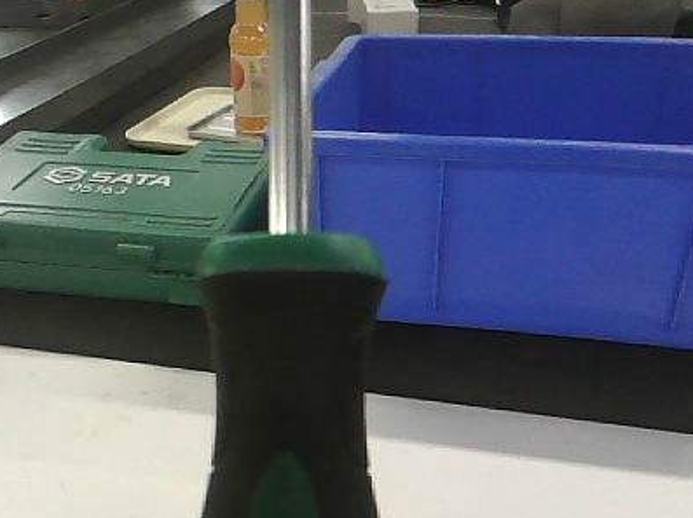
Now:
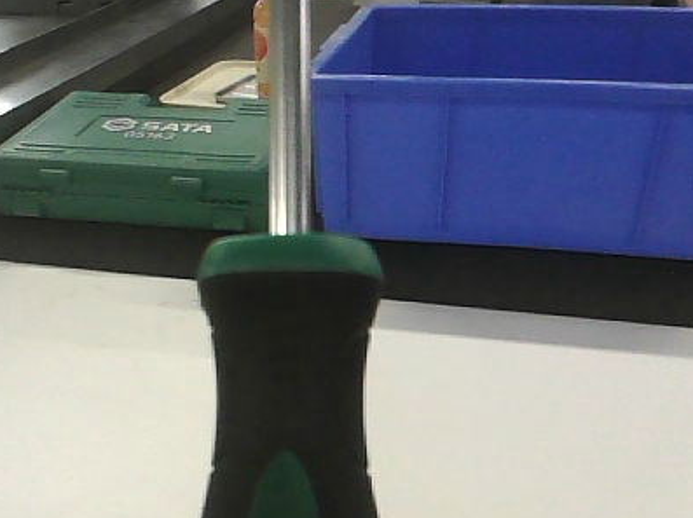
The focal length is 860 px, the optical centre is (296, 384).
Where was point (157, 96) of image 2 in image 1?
[121, 133]
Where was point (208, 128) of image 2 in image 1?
[167, 180]
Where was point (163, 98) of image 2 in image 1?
[129, 134]
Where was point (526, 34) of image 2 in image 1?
[537, 69]
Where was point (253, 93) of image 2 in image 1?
[231, 126]
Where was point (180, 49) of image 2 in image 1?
[153, 75]
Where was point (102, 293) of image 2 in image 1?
[35, 382]
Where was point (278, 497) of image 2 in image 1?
moved
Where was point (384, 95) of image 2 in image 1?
[367, 155]
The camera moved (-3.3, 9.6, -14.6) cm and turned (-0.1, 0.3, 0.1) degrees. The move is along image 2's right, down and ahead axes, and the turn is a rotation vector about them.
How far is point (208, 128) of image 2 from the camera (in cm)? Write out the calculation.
In image 1: (167, 180)
Lens distortion: small
Corrected for the turn = (167, 180) rotated by (0.1, -0.3, -0.1) degrees = (162, 178)
Disparity in y = 178 - 128 = 50 px
Pixels from centre = 178 - 384 = -206 px
Depth = (focal length * move down - pixels from centre * move ahead) / disparity = (860 * 9.6 - (-206) * (-14.6)) / 50 = (8256 - 3007.6) / 50 = 5248.4 / 50 = 105.0 cm
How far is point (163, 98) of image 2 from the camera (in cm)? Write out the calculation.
In image 1: (129, 134)
Lens distortion: small
Corrected for the turn = (129, 134) rotated by (0.1, -0.3, -0.1) degrees = (124, 132)
Disparity in x = 124 - 163 = -39 px
Pixels from centre = 124 - 296 = -172 px
Depth = (focal length * move right - pixels from centre * move ahead) / disparity = (860 * (-3.3) - (-172) * (-14.6)) / (-39) = (-2838 - 2511.2) / (-39) = -5349.2 / (-39) = 137.2 cm
